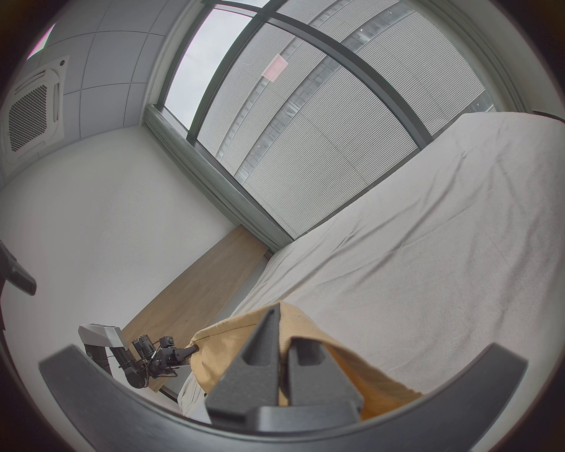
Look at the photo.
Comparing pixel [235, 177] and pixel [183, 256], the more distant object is pixel [235, 177].
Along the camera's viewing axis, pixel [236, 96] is 109 centimetres out.
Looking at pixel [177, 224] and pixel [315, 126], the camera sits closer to pixel [315, 126].
